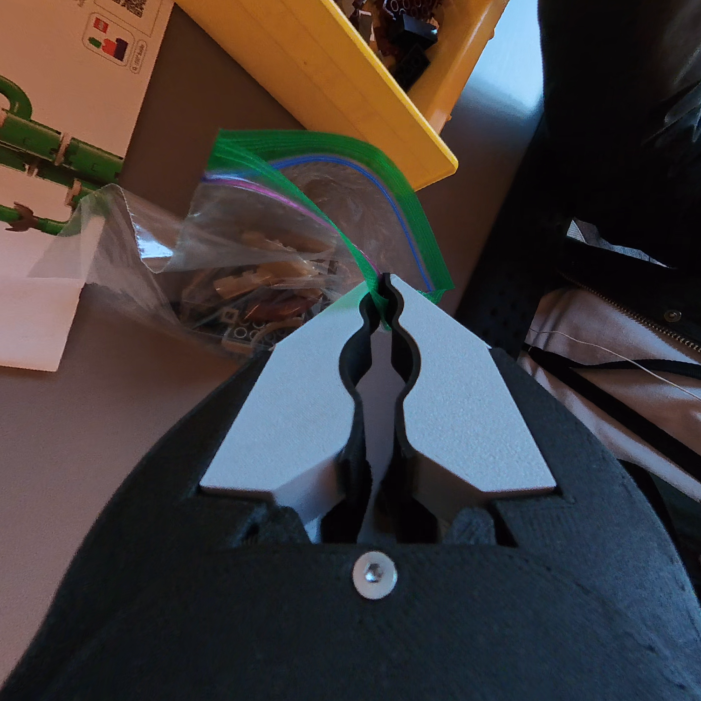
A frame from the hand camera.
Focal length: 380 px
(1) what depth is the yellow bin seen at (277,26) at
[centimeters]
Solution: 15.1
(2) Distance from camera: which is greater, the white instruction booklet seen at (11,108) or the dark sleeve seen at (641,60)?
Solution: dark sleeve
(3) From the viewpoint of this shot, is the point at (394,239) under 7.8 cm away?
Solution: no
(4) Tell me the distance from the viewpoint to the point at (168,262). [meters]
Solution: 0.163
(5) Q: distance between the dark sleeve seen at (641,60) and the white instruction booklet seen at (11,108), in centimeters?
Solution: 35.0
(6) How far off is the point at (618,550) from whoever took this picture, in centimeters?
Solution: 5.6
